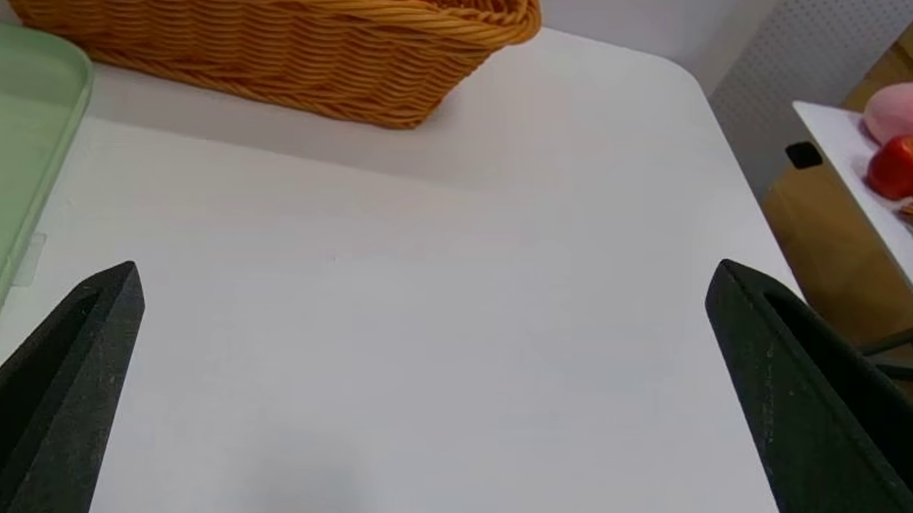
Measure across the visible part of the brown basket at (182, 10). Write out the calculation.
Physical span: about 26.4 cm
Edge pixels: (17, 14), (539, 14)
Span in pixels = 539 - 17 = 522 px
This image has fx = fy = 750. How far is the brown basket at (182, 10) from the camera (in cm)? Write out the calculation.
Distance from the camera = focal length * physical span / span in pixels = 750 * 26.4 / 522 = 37.9 cm
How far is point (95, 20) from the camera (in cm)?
37.5
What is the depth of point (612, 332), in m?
0.369
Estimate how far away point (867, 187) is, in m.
1.031
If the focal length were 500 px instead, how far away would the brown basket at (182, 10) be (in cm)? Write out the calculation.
Distance from the camera = focal length * physical span / span in pixels = 500 * 26.4 / 522 = 25.3 cm
